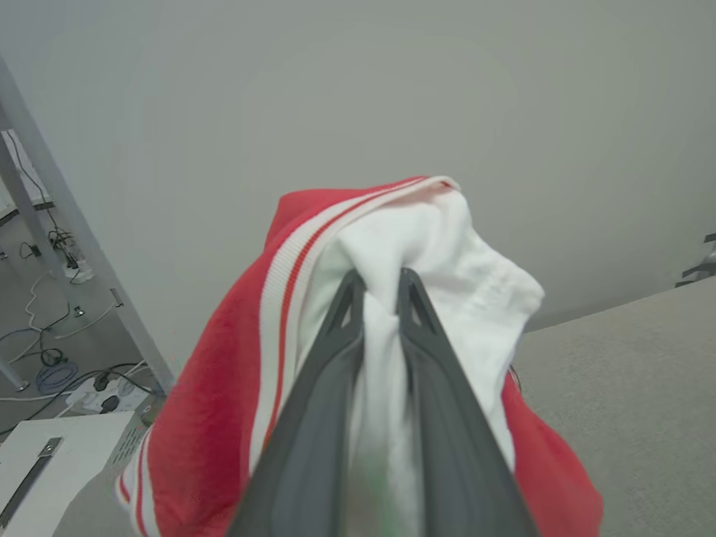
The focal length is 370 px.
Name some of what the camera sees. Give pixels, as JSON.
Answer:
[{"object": "garment", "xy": [210, 418]}]

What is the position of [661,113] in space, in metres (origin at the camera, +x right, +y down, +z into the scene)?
(0.513, -0.262, 0.579)

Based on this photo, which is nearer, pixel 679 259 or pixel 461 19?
pixel 461 19

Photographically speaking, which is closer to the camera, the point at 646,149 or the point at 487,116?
the point at 487,116

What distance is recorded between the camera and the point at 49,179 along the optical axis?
46.0 cm

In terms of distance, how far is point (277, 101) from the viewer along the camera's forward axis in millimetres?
465

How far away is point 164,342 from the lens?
0.63 meters

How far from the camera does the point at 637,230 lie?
704 mm

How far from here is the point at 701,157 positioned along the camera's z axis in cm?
64.4

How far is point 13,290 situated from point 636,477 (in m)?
2.19

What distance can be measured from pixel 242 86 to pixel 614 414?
568 millimetres

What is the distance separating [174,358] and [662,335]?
2.459ft

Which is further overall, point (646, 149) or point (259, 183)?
point (646, 149)

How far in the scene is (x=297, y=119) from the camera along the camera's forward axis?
1.575 feet

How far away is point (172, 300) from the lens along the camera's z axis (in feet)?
1.92

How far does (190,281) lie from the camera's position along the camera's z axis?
57.3cm

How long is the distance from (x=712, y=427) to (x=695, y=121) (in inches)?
21.62

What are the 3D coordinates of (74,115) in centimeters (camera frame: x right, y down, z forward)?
(-34.4, -18.5, 43.1)
